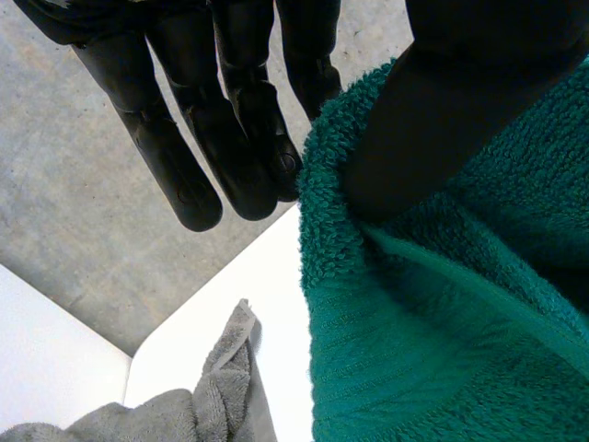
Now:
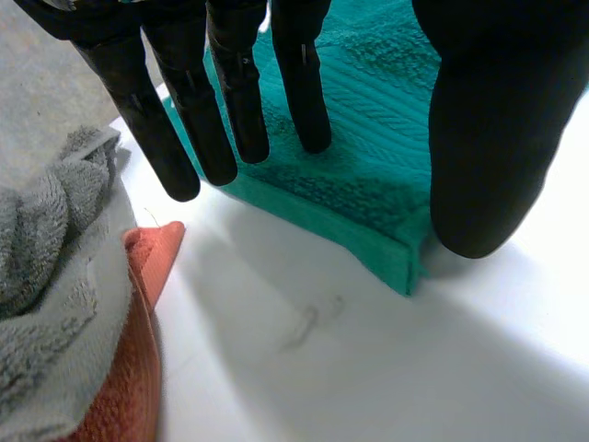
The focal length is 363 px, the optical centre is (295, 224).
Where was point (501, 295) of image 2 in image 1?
out of view
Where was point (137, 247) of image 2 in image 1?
out of view
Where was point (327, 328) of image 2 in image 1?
out of view
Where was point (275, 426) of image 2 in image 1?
out of view
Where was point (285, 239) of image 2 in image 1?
out of view
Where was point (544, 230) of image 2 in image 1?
out of view
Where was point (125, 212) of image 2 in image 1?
[266, 419]
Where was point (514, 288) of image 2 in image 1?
out of view
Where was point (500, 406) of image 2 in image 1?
out of view
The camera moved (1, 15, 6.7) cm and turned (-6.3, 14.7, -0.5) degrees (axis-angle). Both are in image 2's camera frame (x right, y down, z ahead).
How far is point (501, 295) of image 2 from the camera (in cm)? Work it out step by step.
In image 1: out of view, so can't triangulate
Depth by eye ≈ 9.8 cm
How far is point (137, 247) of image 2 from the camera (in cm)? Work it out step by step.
In image 1: out of view, so can't triangulate
Depth by eye ≈ 20.4 cm
